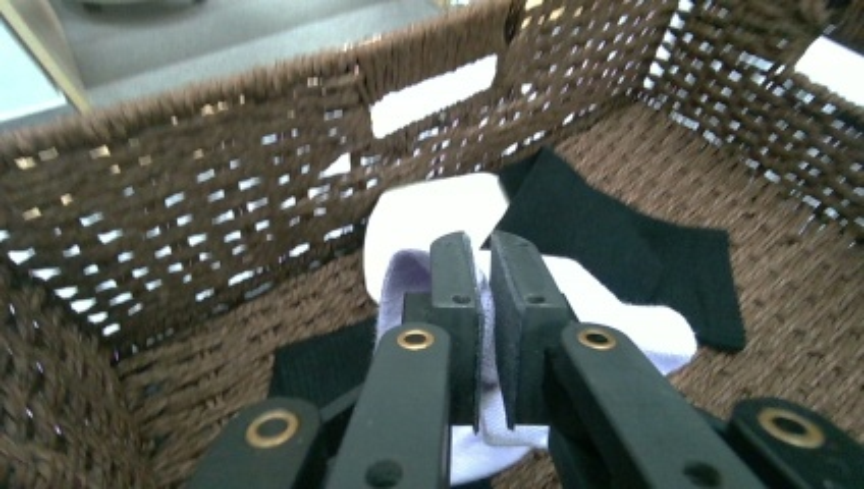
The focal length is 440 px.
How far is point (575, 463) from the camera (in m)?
0.069
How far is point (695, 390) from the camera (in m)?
0.211
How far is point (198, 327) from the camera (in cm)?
21.8
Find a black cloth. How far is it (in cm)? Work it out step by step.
Pixel: (622, 245)
Edges: (520, 183), (737, 300)
Span in the image = √((737 − 520)² + (300 − 183)²) = 247 px
Real span ≈ 12.9 cm
Depth = focal length × real span ÷ span in the image = 440 × 12.9 ÷ 247 = 23.0 cm
